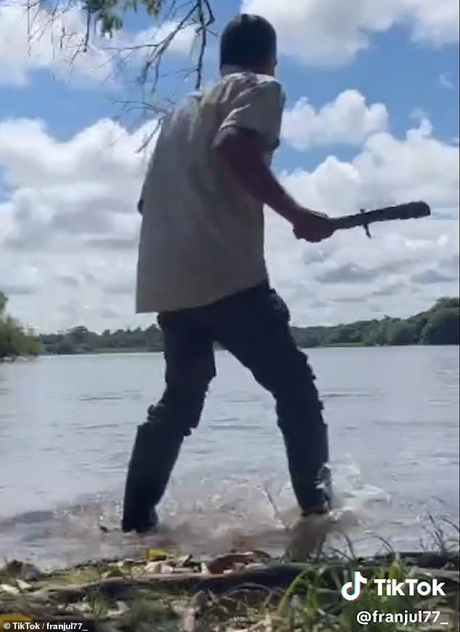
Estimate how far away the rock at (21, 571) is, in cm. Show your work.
Edge pixels: (0, 567), (43, 574)
Real size: about 7.4 cm
Size in the image = sqrt((43 - 0)^2 + (574 - 567)^2) = 44 px
Focal length: about 1190 px
Distance from the camera = focal length * real size / size in the image = 1190 * 7.4 / 44 = 200.1 cm
